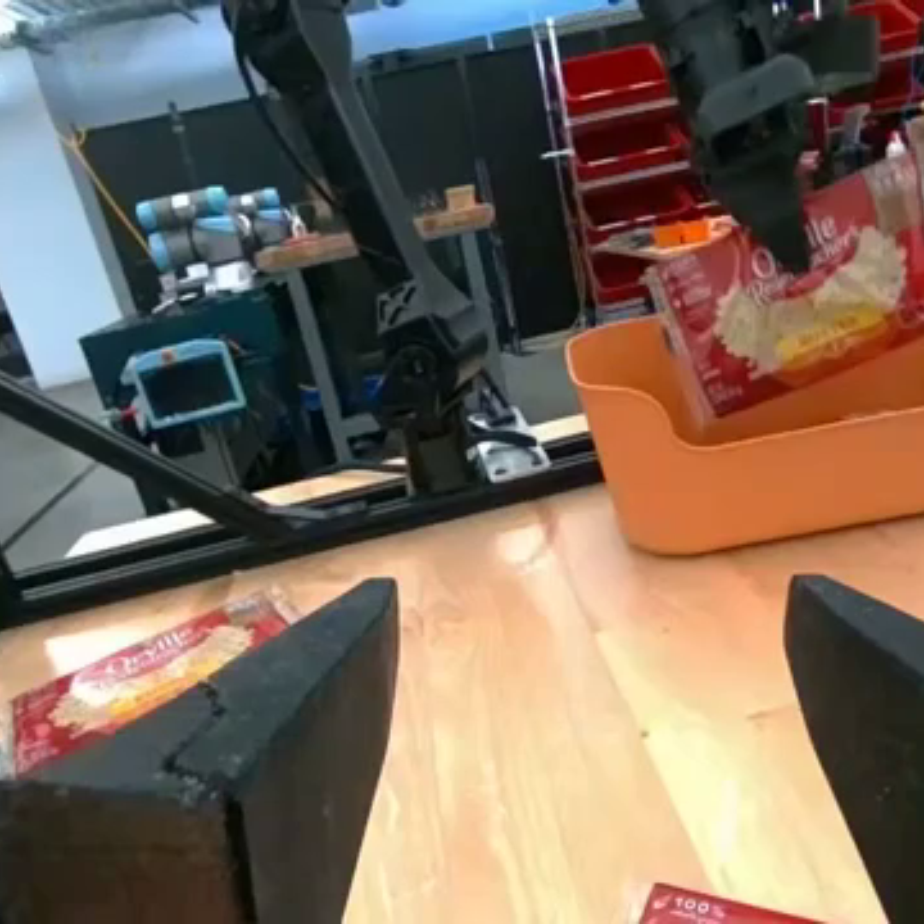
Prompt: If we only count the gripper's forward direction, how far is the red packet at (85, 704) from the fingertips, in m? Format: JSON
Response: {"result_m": 0.283}

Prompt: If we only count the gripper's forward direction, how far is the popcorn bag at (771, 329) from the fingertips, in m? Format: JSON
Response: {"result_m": 0.405}

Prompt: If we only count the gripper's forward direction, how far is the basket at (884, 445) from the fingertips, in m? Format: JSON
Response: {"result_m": 0.341}

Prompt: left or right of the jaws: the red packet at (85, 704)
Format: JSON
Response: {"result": "left"}

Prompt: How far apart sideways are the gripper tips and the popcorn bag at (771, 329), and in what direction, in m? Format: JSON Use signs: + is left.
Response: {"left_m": -0.147}

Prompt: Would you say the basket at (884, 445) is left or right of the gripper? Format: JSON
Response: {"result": "right"}

